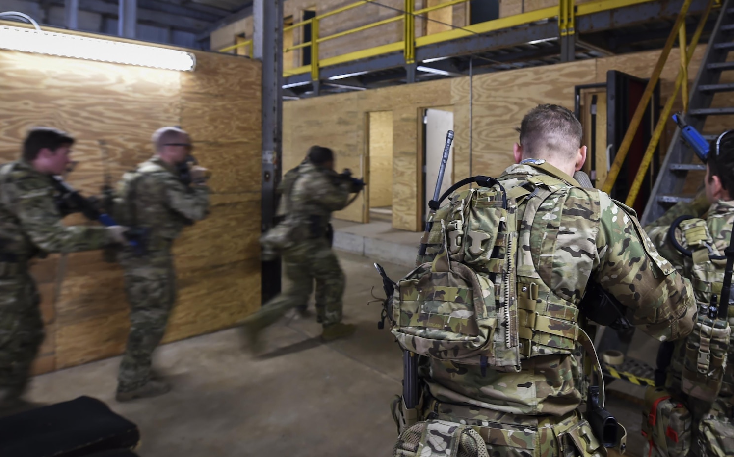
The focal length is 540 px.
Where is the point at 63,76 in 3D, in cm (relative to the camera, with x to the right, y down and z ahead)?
(-239, -120, 443)

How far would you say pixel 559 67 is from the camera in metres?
6.57

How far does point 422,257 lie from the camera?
5.77ft

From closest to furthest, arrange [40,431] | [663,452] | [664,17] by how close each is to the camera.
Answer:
[663,452]
[40,431]
[664,17]

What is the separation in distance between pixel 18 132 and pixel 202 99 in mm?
1565

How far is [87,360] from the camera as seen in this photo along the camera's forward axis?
15.5 ft

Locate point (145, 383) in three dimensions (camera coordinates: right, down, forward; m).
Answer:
(-1.70, 1.20, 4.16)

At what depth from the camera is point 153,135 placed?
4777 mm

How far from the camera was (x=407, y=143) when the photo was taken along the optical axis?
9.58 metres

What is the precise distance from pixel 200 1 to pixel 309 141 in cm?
807

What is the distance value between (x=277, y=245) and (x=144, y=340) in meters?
1.49

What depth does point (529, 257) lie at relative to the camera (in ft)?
5.22

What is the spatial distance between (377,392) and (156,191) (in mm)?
2267

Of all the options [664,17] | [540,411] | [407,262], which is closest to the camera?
[540,411]

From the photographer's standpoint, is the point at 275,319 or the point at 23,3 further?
the point at 23,3

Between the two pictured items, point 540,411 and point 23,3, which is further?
point 23,3

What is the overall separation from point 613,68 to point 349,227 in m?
5.83

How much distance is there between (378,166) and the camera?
14.5m

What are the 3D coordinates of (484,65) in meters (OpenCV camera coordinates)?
(2.44, -3.36, 11.30)

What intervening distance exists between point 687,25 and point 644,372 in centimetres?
573

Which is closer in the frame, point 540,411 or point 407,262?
point 540,411

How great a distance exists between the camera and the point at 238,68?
5491 millimetres

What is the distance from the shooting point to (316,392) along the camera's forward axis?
413 centimetres
